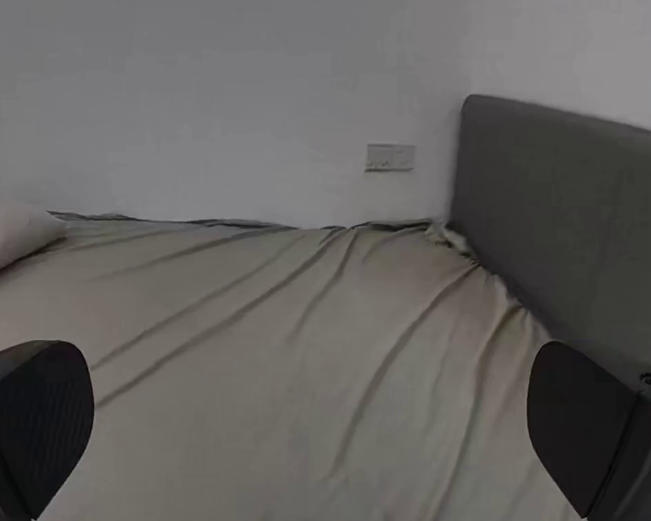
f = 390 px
Input: In this picture, how far from the camera is the spot at (427, 304)? Answer in a sentence.
Output: It's roughly 973 millimetres from the lens.
Input: the depth at the spot at (72, 77)? Answer in a sentence.
Output: I'd estimate 1020 millimetres.
Input: How far from the camera would you say the spot at (254, 495) is? Tell me briefly.
Output: Maybe 509 millimetres.
